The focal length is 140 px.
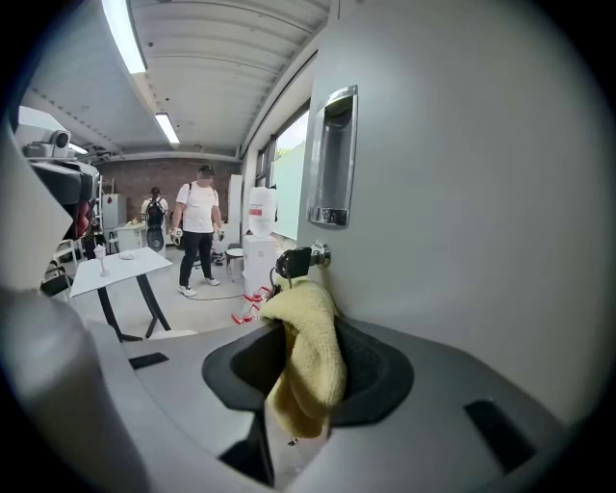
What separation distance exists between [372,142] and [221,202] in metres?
4.908

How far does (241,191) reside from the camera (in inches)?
131.02

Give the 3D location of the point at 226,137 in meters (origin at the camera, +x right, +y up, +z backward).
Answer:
(-2.081, 2.689, -2.873)

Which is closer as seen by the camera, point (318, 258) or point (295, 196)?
point (318, 258)

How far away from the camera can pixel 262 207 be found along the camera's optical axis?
1.327 meters

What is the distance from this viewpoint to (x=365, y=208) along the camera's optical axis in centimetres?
8.6

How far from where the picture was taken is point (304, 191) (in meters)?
0.132

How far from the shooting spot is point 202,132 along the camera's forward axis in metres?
2.422

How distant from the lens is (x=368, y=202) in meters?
0.084

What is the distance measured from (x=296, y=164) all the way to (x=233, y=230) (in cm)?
244.6

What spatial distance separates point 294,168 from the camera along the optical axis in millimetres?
1928

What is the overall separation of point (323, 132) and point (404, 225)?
98 millimetres

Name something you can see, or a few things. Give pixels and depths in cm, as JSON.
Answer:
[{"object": "keyed lock", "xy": [297, 259], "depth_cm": 10.4}, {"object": "cloth", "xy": [307, 361], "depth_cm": 7.5}]

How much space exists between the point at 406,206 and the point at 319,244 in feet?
0.229

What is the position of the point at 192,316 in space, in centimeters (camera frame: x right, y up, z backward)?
(-140.6, -86.4, -135.4)

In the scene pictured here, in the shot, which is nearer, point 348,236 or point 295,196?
point 348,236

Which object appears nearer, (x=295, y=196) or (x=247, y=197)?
(x=295, y=196)

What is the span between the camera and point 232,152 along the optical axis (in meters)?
3.580
